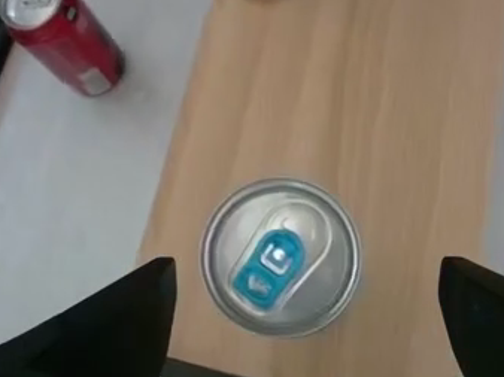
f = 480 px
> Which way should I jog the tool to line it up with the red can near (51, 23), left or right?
left
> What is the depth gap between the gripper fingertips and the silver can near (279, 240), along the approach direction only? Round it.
roughly 4 cm
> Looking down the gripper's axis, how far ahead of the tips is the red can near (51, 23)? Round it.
roughly 30 cm
